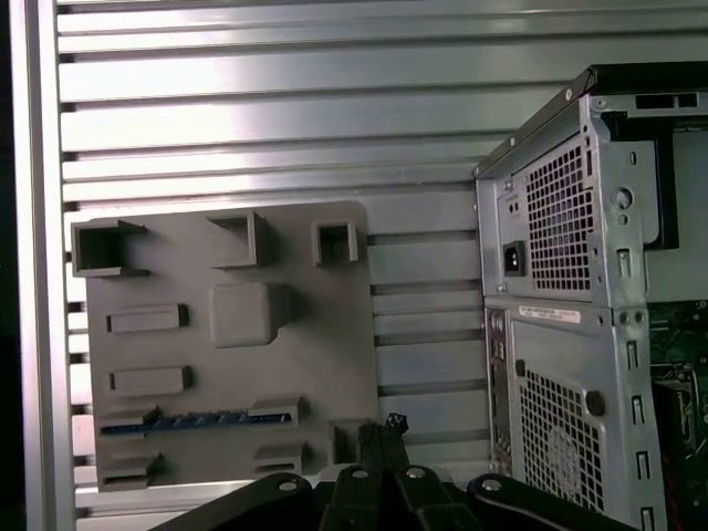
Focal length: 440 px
closest to lens, the holder tray seen at x=322, y=333 or the surface at x=368, y=506 ... the surface at x=368, y=506
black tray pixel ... not in view
